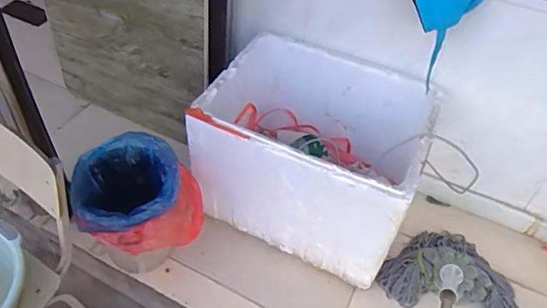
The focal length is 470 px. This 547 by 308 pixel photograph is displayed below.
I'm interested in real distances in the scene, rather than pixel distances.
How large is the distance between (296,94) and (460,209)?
662mm

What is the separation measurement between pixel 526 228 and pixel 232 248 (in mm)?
932

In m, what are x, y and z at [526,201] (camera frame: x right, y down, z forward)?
(0.767, 0.144, 1.477)

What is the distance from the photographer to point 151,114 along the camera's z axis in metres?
1.688

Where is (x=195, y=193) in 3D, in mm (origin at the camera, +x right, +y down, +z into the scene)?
(-226, 116, 1367)

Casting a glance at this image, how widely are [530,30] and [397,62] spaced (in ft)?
1.078

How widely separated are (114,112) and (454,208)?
1.252m

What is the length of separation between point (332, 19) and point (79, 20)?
0.856 m

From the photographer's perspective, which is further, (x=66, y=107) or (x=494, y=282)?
(x=66, y=107)

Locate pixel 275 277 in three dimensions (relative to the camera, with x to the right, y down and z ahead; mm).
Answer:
(5, 359, 1394)

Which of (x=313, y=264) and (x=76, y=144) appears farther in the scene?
(x=76, y=144)

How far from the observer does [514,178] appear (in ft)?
4.705

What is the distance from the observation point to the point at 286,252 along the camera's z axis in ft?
4.644

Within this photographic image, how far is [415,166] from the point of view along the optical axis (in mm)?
1126

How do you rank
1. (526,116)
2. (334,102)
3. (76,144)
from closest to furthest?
1. (526,116)
2. (334,102)
3. (76,144)

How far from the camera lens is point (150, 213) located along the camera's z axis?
114.2cm

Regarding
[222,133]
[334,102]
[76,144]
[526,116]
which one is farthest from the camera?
[76,144]

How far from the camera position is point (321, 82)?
1.472 m

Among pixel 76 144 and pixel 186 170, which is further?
pixel 76 144

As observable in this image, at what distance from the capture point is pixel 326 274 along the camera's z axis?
4.558 feet

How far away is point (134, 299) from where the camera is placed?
4.891 ft

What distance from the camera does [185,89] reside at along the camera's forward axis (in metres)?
1.522

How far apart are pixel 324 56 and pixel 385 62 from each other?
177 mm
